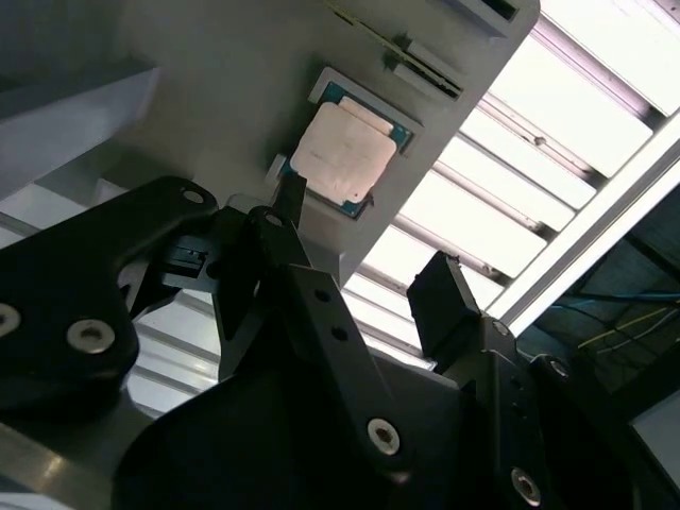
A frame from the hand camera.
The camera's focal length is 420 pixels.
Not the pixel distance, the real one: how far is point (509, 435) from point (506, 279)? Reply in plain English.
The actual distance between point (509, 435) and point (506, 279) is close to 8.5 inches.
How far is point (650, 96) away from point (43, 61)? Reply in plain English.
A straight line from point (650, 96) to point (43, 61) would be 12.0 inches long.
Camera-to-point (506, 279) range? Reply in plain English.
From where the picture was taken, point (506, 279) is about 10.8 inches away.
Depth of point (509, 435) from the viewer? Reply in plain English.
Relative to the camera, point (509, 435) sits at a depth of 2.9 inches.
